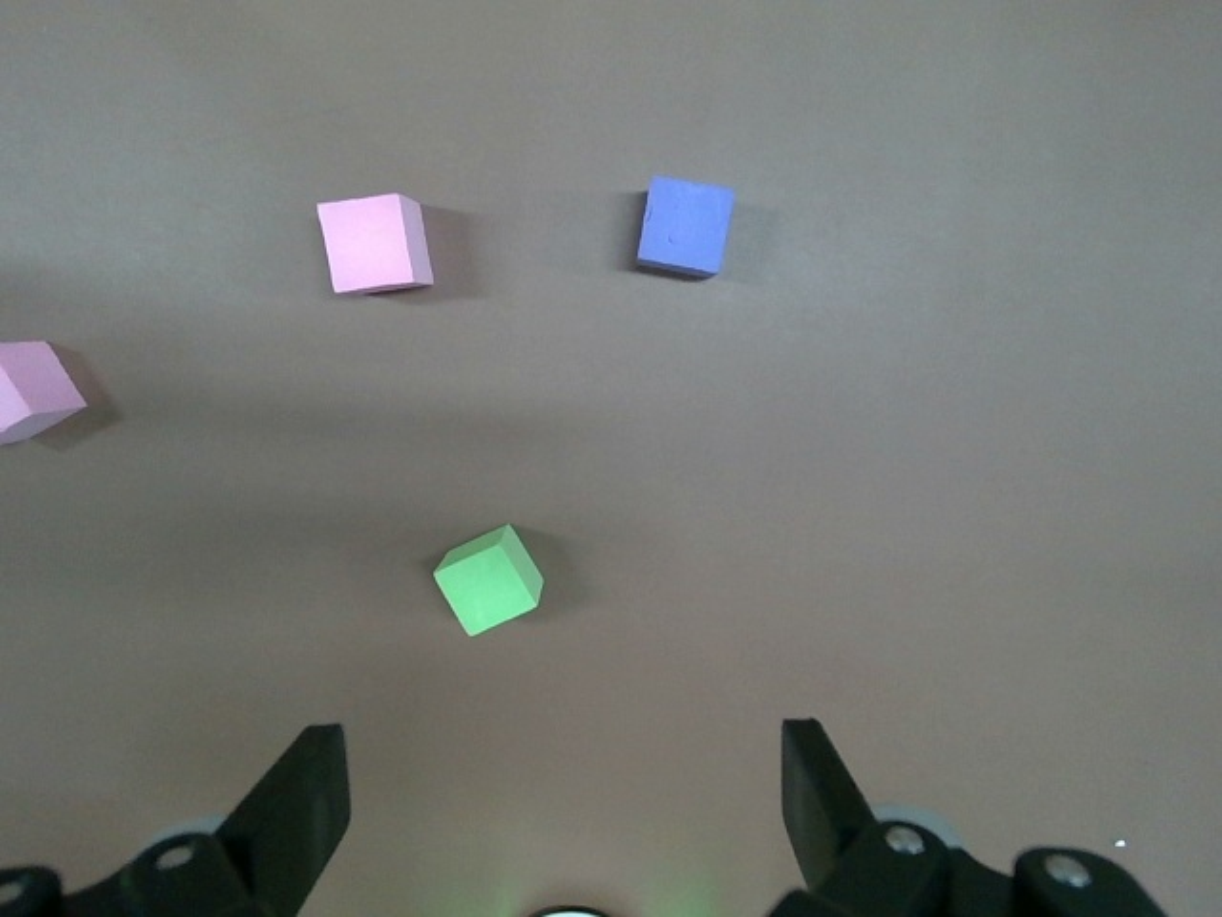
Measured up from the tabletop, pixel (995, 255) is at zero centimetres.
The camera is sixty centimetres above the tabletop.
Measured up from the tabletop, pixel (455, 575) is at six centimetres.
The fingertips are forty-five centimetres off the tabletop.
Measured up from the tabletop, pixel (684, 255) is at five centimetres.
